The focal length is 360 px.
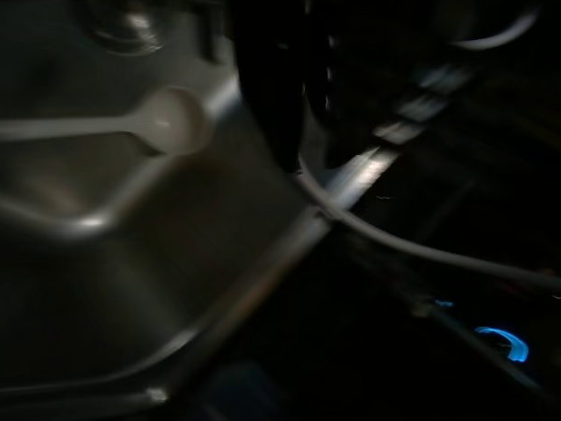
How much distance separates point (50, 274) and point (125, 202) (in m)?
0.114

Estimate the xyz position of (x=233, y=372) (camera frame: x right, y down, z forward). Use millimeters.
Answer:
(-51, 175, 387)

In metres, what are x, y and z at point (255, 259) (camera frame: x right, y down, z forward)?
(-0.026, 0.051, 0.372)

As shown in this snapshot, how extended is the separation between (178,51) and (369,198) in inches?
10.51

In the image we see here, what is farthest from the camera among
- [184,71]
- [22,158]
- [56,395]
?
[184,71]

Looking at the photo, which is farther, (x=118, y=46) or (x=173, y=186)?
(x=173, y=186)

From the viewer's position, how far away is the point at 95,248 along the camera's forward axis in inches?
14.81

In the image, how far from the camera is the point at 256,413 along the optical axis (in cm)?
35.8

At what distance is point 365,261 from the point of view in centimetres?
38.7

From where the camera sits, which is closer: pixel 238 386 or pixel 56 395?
pixel 56 395

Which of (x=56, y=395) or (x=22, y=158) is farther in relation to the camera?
(x=22, y=158)

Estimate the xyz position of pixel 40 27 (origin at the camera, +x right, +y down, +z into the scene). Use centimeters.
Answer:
(-19.6, -14.9, 29.7)

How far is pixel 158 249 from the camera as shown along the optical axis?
0.390m

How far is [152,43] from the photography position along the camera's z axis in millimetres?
366

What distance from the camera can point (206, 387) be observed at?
1.216 feet

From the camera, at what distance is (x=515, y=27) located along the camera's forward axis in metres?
0.389

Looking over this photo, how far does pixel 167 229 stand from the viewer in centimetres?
40.3

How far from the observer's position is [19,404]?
0.759 feet

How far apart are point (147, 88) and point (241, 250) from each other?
0.658 feet

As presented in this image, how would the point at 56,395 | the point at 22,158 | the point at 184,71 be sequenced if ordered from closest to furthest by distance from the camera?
the point at 56,395
the point at 22,158
the point at 184,71

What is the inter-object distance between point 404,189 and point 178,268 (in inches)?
11.61

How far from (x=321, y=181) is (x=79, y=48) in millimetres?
259
